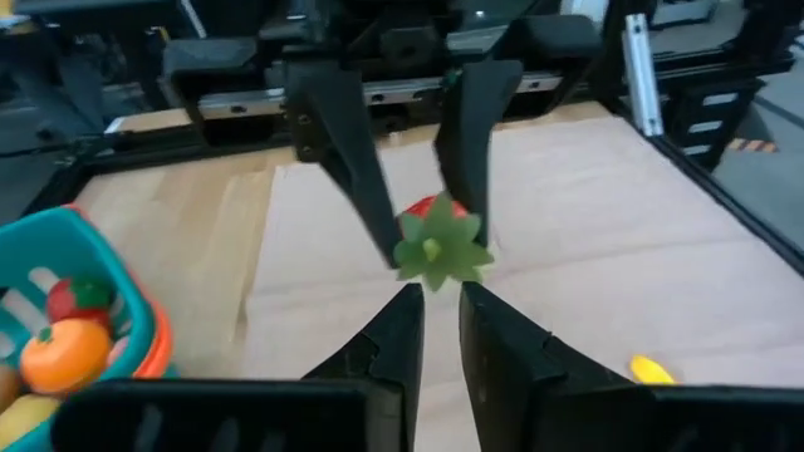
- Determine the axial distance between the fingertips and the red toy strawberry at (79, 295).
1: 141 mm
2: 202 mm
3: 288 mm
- 2: 202 mm
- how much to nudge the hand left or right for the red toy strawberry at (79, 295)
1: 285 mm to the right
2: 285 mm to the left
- 2: 285 mm to the left
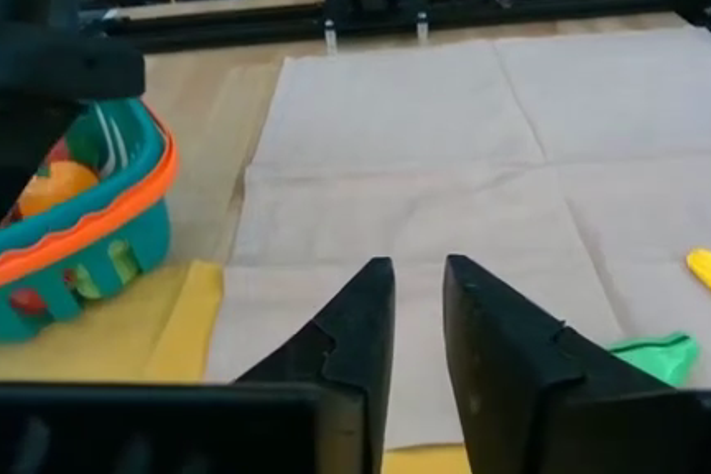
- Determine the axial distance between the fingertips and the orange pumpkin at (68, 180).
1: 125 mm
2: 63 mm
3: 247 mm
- 3: 247 mm
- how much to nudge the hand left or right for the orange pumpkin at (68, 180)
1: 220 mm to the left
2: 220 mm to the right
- 1: 220 mm to the left
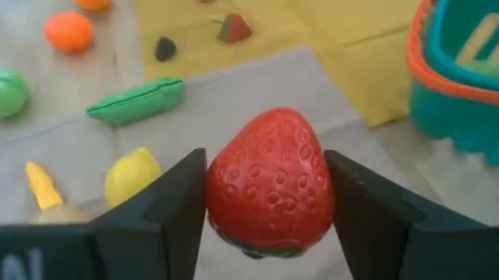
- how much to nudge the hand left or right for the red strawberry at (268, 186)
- 3 mm to the left
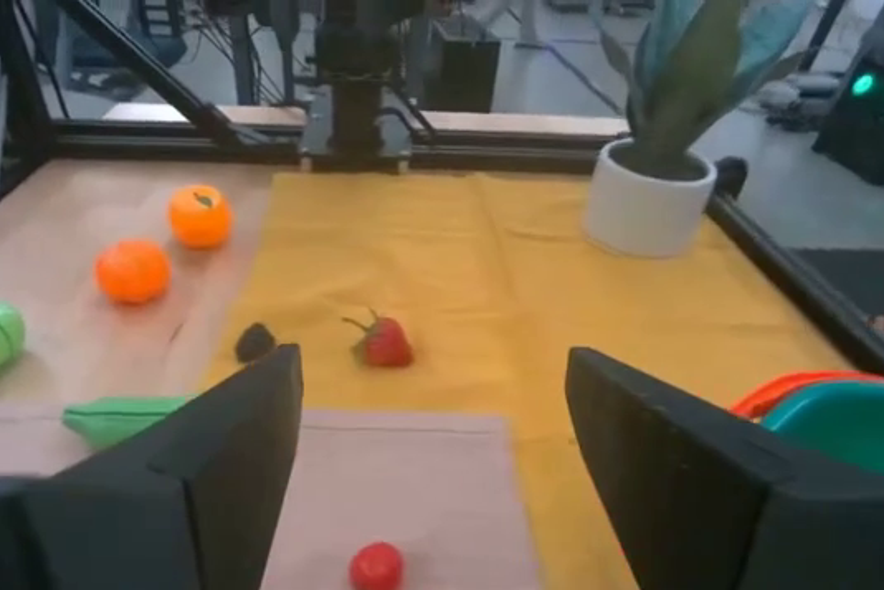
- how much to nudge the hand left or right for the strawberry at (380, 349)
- 11 mm to the left
